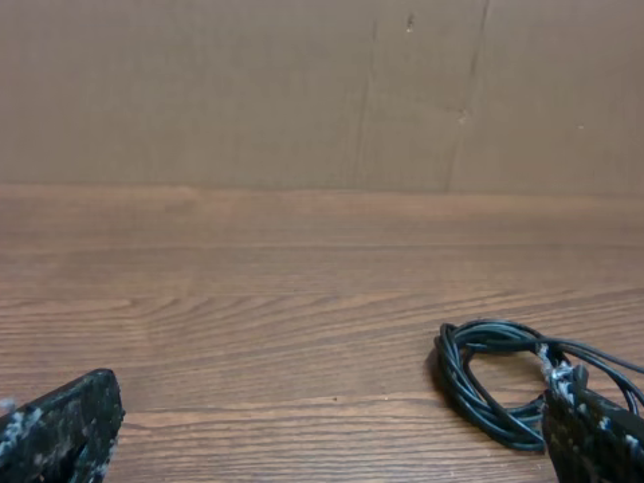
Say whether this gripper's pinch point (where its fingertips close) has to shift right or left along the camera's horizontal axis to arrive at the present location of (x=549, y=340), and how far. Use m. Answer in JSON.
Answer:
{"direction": "right", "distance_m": 0.170}

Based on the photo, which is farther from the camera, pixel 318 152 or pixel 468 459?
pixel 318 152

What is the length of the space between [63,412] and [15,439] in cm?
1.1

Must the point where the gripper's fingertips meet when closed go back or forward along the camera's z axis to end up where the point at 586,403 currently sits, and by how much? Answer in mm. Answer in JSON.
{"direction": "back", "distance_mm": 17}

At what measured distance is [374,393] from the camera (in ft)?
1.025

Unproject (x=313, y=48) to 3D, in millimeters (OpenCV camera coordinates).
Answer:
(-10, -239, 542)

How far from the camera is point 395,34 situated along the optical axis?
546 millimetres

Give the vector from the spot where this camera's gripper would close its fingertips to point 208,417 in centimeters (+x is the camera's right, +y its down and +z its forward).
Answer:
(-7.6, 8.1, 19.1)

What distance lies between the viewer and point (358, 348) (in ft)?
1.158

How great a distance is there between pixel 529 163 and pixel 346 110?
0.985 feet

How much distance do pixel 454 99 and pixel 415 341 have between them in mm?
379

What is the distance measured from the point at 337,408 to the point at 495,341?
14.0 centimetres

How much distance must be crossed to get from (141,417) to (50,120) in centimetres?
42.1

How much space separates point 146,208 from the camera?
0.535m

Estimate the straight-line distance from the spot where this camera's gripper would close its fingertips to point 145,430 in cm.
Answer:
22.9

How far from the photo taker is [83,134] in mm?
550

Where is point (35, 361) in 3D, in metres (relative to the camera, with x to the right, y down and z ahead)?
(-0.205, 0.086, 0.318)

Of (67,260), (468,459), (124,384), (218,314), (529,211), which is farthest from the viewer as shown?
(529,211)

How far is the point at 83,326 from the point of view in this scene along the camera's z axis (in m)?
0.352

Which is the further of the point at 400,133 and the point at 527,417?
the point at 400,133

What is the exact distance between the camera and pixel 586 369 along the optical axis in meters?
0.343

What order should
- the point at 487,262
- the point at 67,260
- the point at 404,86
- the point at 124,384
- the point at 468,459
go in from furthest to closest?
the point at 404,86 → the point at 487,262 → the point at 67,260 → the point at 124,384 → the point at 468,459

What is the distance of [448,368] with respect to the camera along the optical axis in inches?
12.12

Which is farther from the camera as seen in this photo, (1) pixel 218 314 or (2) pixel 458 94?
(2) pixel 458 94

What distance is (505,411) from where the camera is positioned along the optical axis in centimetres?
28.2

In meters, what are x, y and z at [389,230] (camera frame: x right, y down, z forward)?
(0.084, -0.014, 0.533)

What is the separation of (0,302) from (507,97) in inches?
24.95
